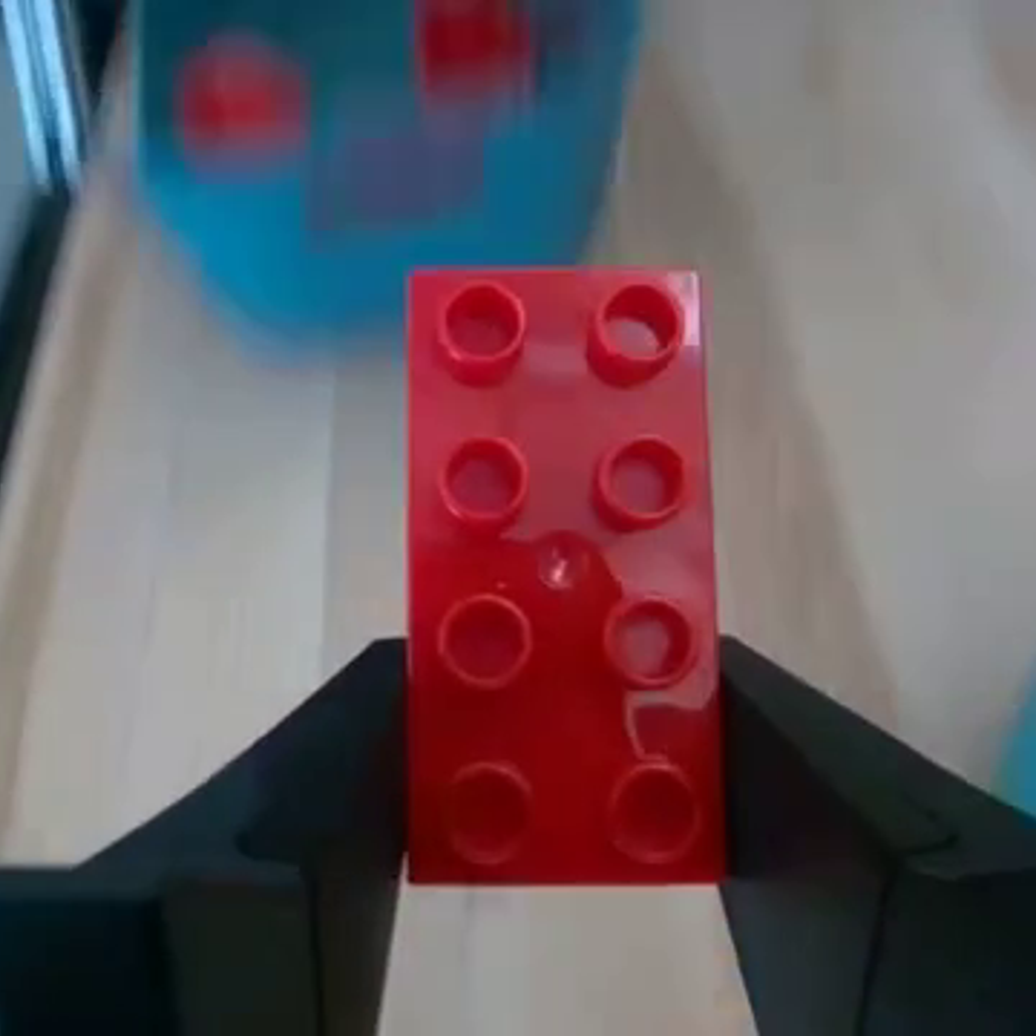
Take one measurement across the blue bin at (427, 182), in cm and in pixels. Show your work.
Physical size ~ 12.6 cm
Opposite edges: (136, 166), (608, 166)
Size in the image = 608 - 136 = 472 px
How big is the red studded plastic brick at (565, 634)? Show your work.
Physical size ~ 6.1 cm
Opposite edges: (565, 271), (565, 882)
Size in the image = 882 - 271 = 611 px
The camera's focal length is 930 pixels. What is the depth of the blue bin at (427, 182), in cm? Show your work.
Depth = focal length * physical size / size in the image = 930 * 12.6 / 472 = 24.8 cm
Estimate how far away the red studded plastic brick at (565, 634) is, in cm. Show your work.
Depth = focal length * physical size / size in the image = 930 * 6.1 / 611 = 9.3 cm
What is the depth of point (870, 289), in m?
0.262
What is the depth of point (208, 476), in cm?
25.5
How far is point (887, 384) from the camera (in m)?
0.245
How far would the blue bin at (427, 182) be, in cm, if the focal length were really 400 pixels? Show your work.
Depth = focal length * physical size / size in the image = 400 * 12.6 / 472 = 10.7 cm
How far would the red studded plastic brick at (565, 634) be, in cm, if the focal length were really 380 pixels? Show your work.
Depth = focal length * physical size / size in the image = 380 * 6.1 / 611 = 3.8 cm
